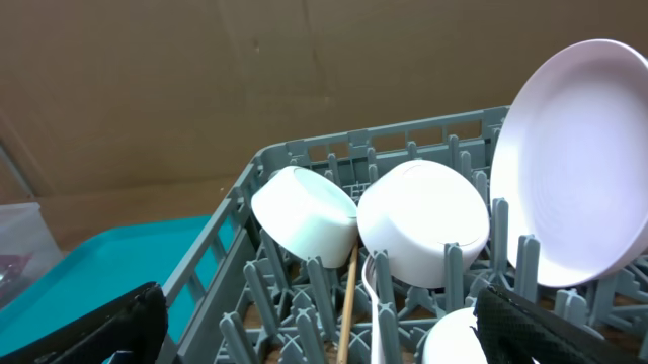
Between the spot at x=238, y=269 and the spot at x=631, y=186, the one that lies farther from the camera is the spot at x=238, y=269.
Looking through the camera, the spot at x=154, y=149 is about 718 mm away.
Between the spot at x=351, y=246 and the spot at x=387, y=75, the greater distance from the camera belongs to the spot at x=387, y=75.
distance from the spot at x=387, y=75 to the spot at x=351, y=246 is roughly 344 mm
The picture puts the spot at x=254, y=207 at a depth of 314 mm.
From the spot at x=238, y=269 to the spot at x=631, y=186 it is 329 mm.
